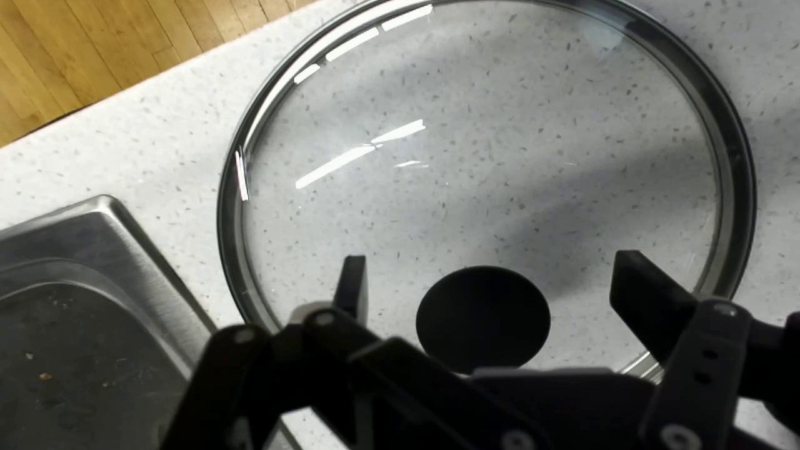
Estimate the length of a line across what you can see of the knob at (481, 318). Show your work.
Actual size ~ 5.7 cm
Endpoints: (415, 327), (549, 309)
Apparent size = sqrt((549 - 415)**2 + (327 - 309)**2) = 135 px
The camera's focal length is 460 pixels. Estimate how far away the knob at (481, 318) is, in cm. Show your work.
Depth = focal length * actual size / apparent size = 460 * 5.7 / 135 = 19.4 cm
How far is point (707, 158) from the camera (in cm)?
22.7
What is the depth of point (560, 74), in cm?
21.4
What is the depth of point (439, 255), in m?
0.261
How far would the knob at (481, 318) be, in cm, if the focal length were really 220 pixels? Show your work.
Depth = focal length * actual size / apparent size = 220 * 5.7 / 135 = 9.3 cm
